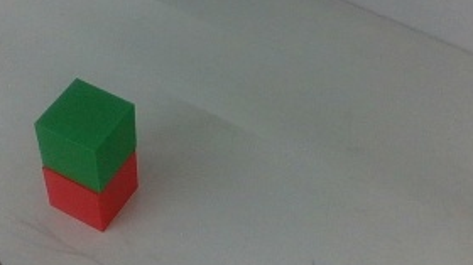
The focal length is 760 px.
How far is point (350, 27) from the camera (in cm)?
73.9
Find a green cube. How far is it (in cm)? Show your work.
Location: (86, 129)
Edges: (46, 113), (129, 155)
Size in the image = sqrt((129 - 46)^2 + (155 - 113)^2) = 93 px
Actual size: about 6.9 cm
Distance from the camera = focal length * actual size / size in the image = 760 * 6.9 / 93 = 56.4 cm
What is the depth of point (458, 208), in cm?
61.6
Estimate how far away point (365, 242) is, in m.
0.592
